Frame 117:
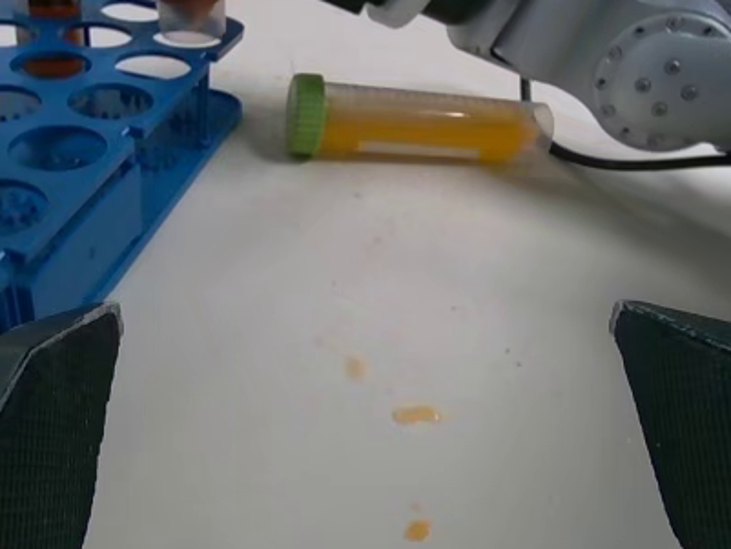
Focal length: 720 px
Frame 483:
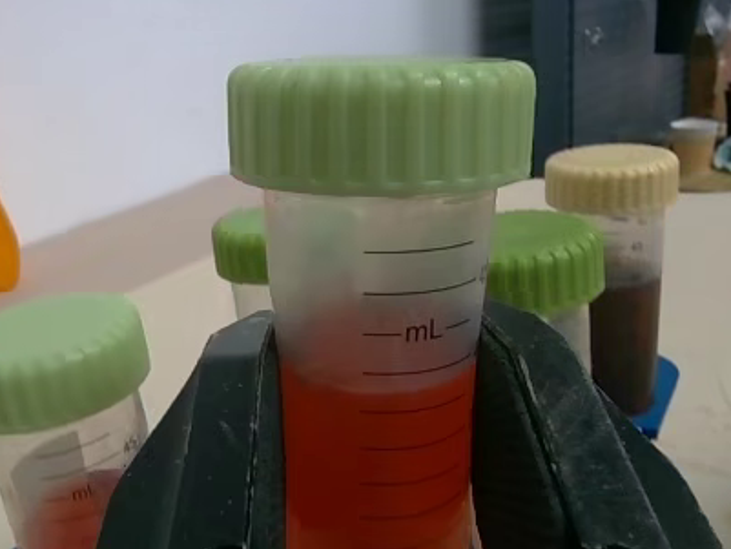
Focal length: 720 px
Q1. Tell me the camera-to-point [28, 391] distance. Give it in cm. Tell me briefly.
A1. I'd say 11.3cm.

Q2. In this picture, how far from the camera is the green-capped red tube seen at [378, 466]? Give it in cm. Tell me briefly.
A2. About 8.2cm.

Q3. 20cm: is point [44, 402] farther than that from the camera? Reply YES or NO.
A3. NO

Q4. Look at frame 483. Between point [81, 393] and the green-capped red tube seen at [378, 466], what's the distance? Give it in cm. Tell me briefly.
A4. 6.0cm

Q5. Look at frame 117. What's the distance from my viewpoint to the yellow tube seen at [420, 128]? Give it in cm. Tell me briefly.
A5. Approximately 31.8cm.

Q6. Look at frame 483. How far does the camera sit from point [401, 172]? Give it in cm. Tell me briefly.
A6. The depth is 6.8cm.

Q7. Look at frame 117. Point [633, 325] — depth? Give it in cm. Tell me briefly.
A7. 10.0cm.

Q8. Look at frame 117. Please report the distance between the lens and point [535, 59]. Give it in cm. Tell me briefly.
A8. Depth: 30.0cm.

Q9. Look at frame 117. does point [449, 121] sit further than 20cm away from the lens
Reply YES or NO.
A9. YES

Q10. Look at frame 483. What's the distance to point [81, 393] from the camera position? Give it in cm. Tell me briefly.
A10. It's about 11.7cm away.

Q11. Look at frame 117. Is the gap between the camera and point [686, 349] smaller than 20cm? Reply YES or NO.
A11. YES

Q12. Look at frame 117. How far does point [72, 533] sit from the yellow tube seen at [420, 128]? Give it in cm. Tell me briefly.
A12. 26.3cm or so.

